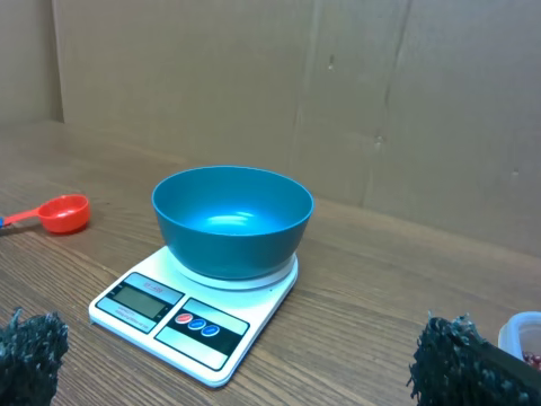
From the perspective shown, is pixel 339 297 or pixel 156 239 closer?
pixel 339 297

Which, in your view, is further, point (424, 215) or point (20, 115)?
point (20, 115)

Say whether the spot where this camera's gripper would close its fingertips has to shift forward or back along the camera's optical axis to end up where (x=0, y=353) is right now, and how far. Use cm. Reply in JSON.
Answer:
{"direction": "back", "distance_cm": 2.7}

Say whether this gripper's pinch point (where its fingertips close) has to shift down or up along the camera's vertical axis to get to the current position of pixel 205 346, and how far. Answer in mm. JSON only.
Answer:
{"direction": "down", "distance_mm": 86}

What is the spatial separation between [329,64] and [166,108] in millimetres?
365

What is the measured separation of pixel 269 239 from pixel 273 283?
0.242ft

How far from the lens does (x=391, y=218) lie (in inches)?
24.28

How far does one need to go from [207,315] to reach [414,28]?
47.6 cm

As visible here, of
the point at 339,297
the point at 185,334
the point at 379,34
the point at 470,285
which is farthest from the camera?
the point at 379,34

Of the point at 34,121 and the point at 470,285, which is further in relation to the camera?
the point at 34,121

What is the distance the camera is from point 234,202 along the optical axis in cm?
45.8

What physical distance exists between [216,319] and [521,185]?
0.46m

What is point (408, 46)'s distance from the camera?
21.14 inches

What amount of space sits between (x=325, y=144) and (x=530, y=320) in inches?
16.00

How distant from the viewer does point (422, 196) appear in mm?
594

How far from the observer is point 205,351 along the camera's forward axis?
300mm

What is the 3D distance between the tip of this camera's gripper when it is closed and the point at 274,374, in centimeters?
23.9

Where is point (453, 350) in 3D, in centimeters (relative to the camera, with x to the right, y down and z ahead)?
(4.3, 3.4, 8.8)

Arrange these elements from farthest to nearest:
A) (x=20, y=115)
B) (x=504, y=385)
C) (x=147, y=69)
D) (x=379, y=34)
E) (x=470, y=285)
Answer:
(x=20, y=115) → (x=147, y=69) → (x=379, y=34) → (x=470, y=285) → (x=504, y=385)

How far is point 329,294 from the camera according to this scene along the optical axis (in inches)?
16.24

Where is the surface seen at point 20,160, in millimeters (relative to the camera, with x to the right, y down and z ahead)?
(-491, -83, 681)

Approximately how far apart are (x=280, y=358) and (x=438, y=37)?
1.538 ft

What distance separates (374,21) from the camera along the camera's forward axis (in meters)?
0.55

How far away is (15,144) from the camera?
75.9cm

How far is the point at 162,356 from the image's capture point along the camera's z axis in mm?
297

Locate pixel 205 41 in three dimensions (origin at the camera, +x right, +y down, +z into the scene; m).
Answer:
(-0.122, -0.304, 0.677)

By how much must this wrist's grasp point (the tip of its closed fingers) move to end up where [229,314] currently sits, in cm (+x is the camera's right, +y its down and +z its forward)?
(-3.1, 6.8, 24.0)
